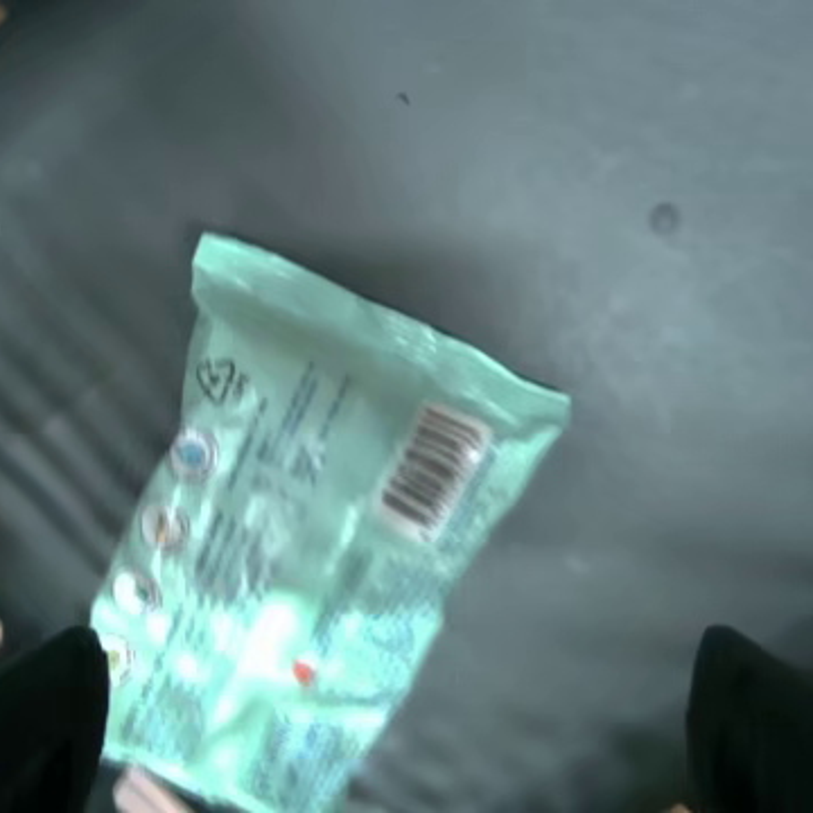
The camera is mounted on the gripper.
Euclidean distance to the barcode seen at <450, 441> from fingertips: 7.1 centimetres.
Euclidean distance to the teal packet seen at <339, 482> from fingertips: 6.8 centimetres.
